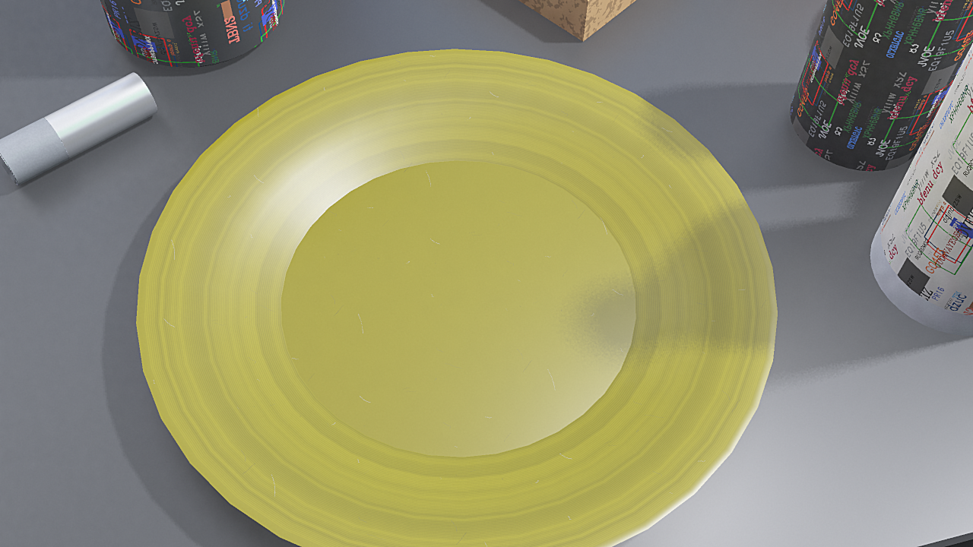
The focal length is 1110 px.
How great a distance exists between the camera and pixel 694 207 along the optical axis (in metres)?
0.477

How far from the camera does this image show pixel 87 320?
45.6 cm

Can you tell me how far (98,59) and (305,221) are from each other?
15.0cm

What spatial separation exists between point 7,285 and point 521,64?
245mm

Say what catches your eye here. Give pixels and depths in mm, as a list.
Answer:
- plate (457, 308): 459 mm

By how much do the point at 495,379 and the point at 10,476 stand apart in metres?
0.186

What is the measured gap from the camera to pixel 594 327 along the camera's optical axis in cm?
45.5

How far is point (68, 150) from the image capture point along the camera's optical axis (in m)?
0.493

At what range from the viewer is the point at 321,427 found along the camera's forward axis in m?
0.423

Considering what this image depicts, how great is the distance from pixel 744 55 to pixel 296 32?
0.223m

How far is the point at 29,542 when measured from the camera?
402mm

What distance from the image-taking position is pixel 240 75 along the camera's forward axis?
53.7 cm

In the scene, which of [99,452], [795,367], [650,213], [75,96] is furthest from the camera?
[75,96]

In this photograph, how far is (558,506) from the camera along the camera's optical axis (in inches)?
15.71

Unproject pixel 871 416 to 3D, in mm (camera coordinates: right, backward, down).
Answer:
(152, -438, 56)

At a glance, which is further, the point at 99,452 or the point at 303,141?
the point at 303,141

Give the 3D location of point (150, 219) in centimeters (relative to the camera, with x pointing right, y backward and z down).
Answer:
(-14.7, -48.7, -2.4)

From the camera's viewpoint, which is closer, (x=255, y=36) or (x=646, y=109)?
(x=646, y=109)
